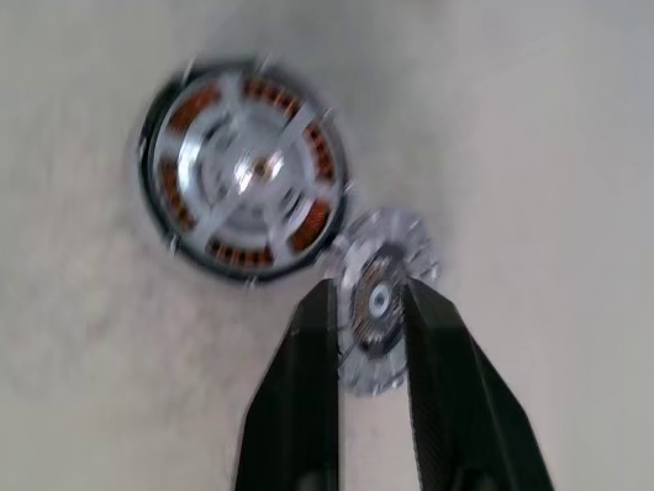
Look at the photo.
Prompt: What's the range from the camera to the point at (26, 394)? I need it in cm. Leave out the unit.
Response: 16.1

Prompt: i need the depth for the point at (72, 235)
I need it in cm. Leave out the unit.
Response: 17.3

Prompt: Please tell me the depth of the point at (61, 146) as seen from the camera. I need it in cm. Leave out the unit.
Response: 17.4

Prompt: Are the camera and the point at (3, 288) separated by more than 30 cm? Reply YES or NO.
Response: NO.

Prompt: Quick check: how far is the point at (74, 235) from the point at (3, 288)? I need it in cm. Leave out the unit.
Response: 2.8

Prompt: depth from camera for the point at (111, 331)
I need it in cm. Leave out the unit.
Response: 18.0

